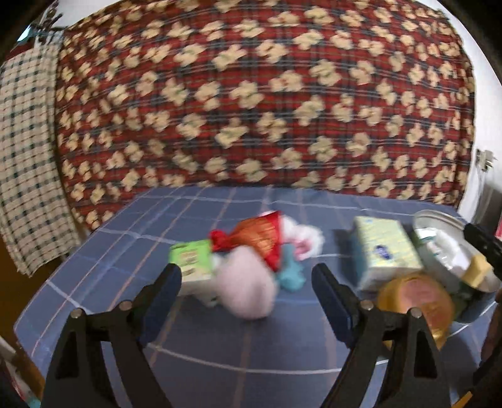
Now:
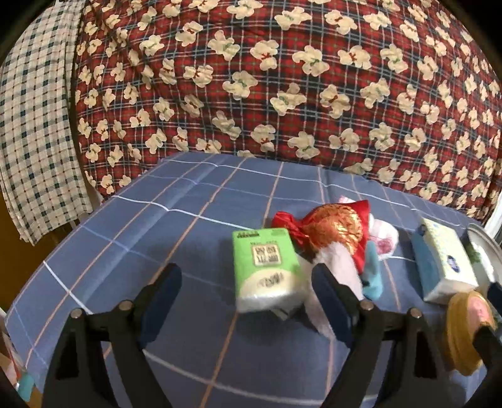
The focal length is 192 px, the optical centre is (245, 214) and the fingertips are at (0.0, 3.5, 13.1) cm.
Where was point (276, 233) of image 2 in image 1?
[200, 243]
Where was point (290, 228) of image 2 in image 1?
[220, 241]
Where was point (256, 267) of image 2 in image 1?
[180, 266]
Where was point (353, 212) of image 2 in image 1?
[266, 221]
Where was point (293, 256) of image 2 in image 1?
[206, 257]
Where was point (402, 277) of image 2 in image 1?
[333, 271]
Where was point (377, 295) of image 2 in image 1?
[295, 287]
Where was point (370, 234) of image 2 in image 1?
[288, 238]
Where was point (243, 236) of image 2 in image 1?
[176, 248]
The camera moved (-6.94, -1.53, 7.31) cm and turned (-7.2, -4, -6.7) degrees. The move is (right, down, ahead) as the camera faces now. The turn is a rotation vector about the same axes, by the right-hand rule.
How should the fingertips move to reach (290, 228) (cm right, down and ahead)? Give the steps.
In image 1: (220, 241)
Lens distortion: small
With the camera's turn undone = (220, 241) rotated by (7.2, 4, 6.7) degrees = (232, 214)
Parallax in x = 232 - 290 = -58 px
Pixels from centre = 232 - 245 = -13 px
Depth = (focal length × move right - pixels from centre × move ahead) / parallax = (192 × (-6.94) - (-13) × 7.31) / (-58) = (-1332.48 - (-95.03)) / (-58) = -1237.45 / (-58) = 21.3 cm
Right of the camera = (x - centre x) × depth / focal length = (290 - 245) × 21.3 / 192 = 5.0 cm
Down from the camera = (y - centre y) × depth / focal length = (228 - 214) × 21.3 / 192 = 1.6 cm
Offset = (right, down, depth) - fingertips = (5.0, 1.6, 21.3) - (0.0, 3.5, 13.1) = (5.0, -1.9, 8.2) cm
Would closing now pinch that exact spot? no
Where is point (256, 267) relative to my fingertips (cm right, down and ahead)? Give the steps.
In image 1: (180, 266)
Lens distortion: too large to triangulate
Depth ≈ 13.3 cm
Right of the camera = (x - centre x) × depth / focal length = (256 - 245) × 13.3 / 192 = 0.8 cm
Down from the camera = (y - centre y) × depth / focal length = (267 - 214) × 13.3 / 192 = 3.7 cm
Offset = (right, down, depth) - fingertips = (0.8, 3.7, 13.3) - (0.0, 3.5, 13.1) = (0.8, 0.2, 0.2) cm
Would closing now pinch that exact spot? yes
